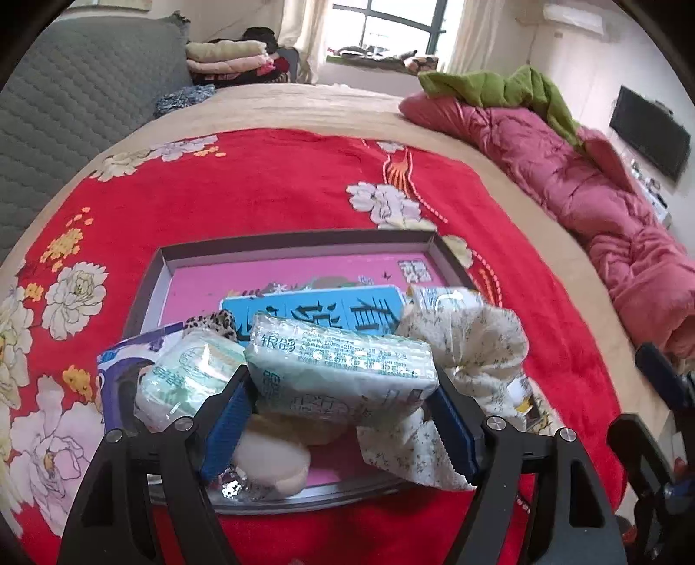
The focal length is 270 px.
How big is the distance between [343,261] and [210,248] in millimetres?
137

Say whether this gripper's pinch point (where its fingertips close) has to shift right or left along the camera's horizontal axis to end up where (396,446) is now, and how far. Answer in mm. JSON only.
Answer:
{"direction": "right", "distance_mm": 27}

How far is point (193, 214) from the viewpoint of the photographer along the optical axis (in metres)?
0.291

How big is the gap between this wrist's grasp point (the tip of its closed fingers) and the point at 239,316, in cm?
12.4

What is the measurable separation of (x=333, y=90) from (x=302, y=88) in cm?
16.0

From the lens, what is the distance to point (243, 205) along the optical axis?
0.312 metres

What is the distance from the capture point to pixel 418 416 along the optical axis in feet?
0.382

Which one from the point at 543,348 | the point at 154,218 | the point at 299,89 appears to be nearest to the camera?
the point at 543,348

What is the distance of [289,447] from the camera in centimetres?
11.6

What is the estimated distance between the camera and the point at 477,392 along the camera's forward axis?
11.2cm

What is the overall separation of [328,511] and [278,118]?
2.646 feet

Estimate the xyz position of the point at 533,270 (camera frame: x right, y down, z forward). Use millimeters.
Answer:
(275, -40, 316)

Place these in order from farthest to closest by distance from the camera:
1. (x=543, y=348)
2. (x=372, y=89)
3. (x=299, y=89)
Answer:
1. (x=372, y=89)
2. (x=299, y=89)
3. (x=543, y=348)

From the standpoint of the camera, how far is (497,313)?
118 millimetres

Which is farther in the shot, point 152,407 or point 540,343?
point 540,343

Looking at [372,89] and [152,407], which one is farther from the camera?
[372,89]

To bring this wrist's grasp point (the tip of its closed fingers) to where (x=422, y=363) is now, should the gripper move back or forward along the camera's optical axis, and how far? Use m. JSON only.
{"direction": "back", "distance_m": 0.029}

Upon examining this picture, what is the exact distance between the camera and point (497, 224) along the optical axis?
380 mm

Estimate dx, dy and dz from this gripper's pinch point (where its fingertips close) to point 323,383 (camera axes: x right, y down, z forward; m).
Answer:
(-0.007, -0.004, -0.037)

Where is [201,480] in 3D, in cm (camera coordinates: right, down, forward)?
(-3.9, 5.0, 5.4)

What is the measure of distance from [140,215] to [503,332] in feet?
1.339

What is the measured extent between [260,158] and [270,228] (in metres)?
0.183

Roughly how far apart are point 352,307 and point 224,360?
131 millimetres

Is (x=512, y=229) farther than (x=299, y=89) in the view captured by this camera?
No

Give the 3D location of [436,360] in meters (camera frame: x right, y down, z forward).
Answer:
(0.048, 0.032, 0.129)

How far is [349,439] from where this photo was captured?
0.160 m

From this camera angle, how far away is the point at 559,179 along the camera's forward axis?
512mm
